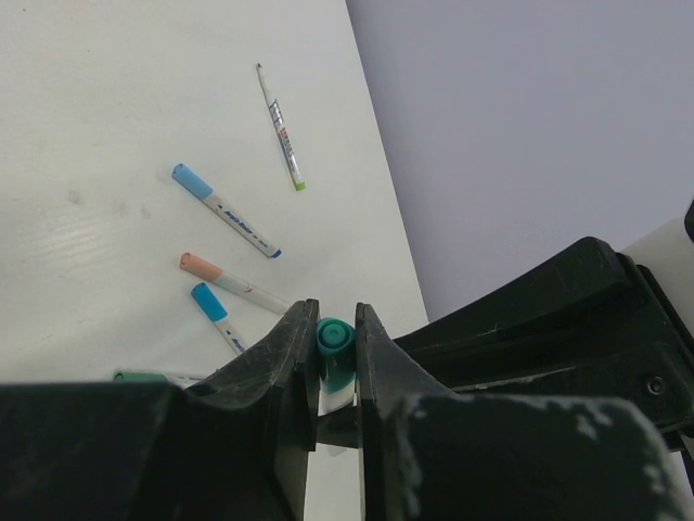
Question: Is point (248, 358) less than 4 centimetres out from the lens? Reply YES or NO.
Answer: NO

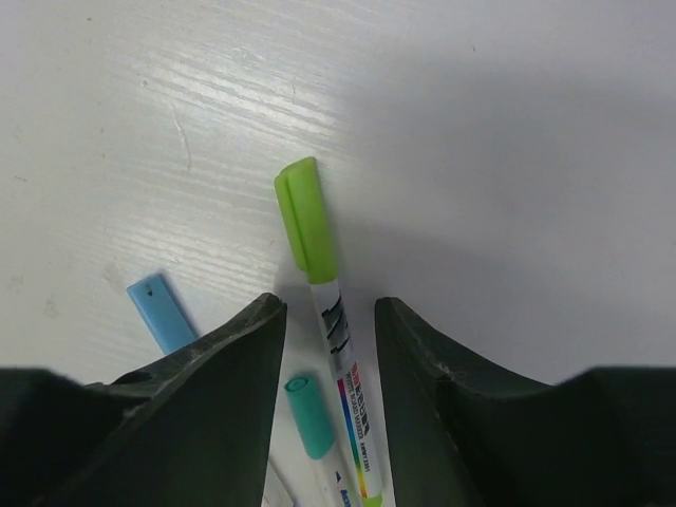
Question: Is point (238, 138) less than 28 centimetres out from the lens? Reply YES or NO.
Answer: YES

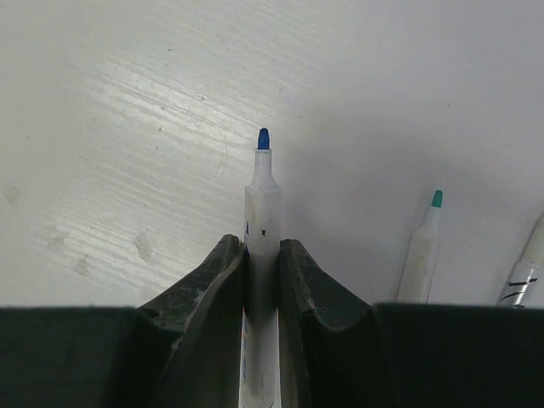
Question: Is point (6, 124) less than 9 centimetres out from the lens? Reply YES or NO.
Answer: NO

